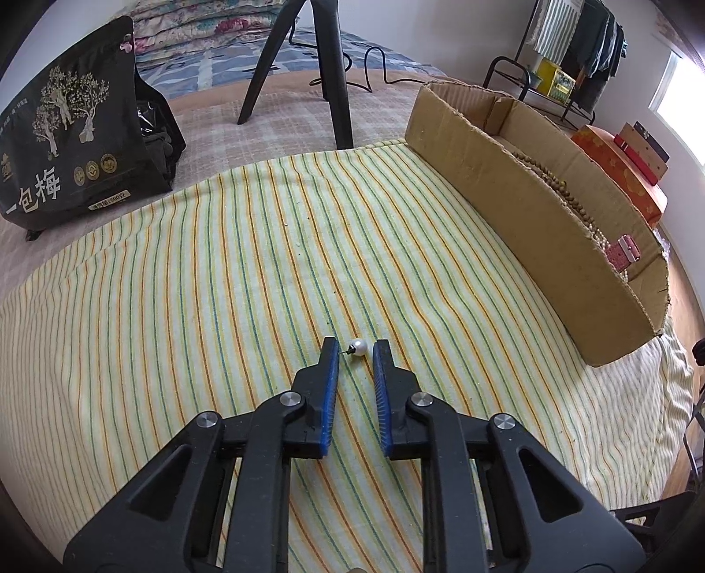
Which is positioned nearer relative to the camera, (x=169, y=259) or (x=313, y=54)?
(x=169, y=259)

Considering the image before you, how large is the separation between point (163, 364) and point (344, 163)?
0.18 meters

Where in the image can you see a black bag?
[75,132]

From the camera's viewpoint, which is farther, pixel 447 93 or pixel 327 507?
pixel 447 93

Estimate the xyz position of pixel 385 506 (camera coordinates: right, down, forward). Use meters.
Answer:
(0.014, 0.099, 0.086)

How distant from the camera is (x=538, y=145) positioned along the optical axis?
237 millimetres

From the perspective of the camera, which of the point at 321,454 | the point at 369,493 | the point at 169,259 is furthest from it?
the point at 169,259

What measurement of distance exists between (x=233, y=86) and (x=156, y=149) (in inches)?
9.00

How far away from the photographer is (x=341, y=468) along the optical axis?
0.310 feet

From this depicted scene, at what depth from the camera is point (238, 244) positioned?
5.78 inches

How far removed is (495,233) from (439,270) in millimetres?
67

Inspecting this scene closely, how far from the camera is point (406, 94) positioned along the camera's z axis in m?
0.32

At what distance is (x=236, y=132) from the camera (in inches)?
8.63

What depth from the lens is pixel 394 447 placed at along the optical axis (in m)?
0.07

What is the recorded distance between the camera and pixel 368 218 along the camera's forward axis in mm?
168

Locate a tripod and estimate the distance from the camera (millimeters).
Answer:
[326,66], 172 millimeters

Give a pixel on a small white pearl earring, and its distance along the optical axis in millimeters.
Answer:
(358,347), 119 millimeters

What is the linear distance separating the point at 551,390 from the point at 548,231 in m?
0.10

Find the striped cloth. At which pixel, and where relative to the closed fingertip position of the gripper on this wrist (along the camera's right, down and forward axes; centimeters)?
(220, 287), offset (-7.0, -3.0, 0.1)

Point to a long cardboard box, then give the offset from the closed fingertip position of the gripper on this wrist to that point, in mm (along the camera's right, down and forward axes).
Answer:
[529, 229], offset (114, -66, 17)

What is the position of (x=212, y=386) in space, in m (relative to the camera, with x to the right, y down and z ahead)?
(-0.064, 0.050, 0.105)

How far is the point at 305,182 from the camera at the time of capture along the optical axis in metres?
0.18
